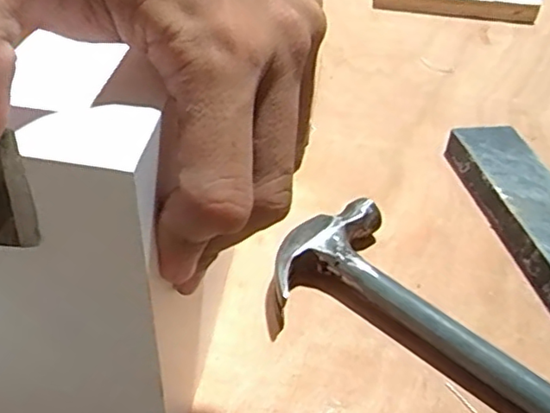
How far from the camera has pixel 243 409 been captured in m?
0.30

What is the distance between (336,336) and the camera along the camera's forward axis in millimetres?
336

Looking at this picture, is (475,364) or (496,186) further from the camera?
(496,186)

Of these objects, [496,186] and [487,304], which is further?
[496,186]

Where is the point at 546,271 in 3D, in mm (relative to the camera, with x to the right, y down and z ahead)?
(162, 39, 368)

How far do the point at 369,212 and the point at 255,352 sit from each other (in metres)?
0.12

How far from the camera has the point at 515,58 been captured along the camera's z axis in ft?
2.06

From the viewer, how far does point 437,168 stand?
0.47 metres

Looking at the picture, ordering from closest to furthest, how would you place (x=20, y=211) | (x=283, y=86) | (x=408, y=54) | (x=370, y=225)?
(x=20, y=211), (x=283, y=86), (x=370, y=225), (x=408, y=54)

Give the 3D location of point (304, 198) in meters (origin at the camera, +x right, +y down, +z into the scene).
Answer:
(0.021, -0.006, 0.428)

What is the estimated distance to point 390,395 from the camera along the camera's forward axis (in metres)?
0.31

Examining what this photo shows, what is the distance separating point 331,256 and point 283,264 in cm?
3.3

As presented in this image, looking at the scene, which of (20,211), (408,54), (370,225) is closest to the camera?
(20,211)

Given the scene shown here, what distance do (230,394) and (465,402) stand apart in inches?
4.62

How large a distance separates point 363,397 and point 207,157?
19.2 centimetres

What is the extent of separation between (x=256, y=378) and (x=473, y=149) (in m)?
0.25

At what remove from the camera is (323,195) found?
432mm

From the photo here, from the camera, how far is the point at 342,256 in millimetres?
358

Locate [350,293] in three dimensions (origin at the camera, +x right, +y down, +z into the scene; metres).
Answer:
(0.043, 0.050, 0.355)

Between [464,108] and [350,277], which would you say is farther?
[464,108]

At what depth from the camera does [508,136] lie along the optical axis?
1.563ft

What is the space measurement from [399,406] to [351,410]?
2.4 cm

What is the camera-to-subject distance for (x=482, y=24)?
0.70 metres
